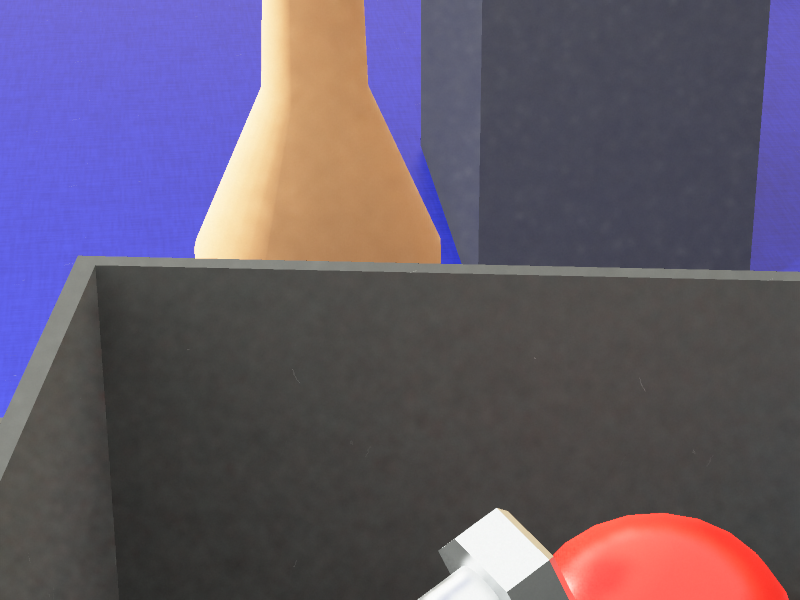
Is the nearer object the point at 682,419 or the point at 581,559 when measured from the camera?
the point at 581,559

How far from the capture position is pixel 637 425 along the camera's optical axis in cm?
57.5

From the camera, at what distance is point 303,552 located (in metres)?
0.599

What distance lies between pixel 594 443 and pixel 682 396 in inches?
1.08

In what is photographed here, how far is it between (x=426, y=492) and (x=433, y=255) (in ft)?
0.292

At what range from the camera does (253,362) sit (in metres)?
0.574

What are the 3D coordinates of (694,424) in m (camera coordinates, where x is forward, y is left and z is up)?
(0.574, -0.079, -0.034)

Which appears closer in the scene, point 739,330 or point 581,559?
point 581,559

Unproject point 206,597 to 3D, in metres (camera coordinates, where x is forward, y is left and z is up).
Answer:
(0.608, 0.055, -0.085)

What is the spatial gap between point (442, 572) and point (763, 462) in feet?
0.311

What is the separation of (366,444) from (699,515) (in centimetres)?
9.4

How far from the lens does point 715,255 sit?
2501 mm

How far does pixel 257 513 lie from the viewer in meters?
0.594

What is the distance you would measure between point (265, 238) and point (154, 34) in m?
2.825

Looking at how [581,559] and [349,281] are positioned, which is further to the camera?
[349,281]

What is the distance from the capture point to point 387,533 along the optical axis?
1.951ft

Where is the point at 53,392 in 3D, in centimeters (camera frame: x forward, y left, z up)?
(51.6, 8.4, -2.2)

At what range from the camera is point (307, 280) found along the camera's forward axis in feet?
1.843

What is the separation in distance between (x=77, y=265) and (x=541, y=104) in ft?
6.089

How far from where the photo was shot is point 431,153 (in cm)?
284.3

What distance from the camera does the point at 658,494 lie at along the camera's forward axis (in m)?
0.584
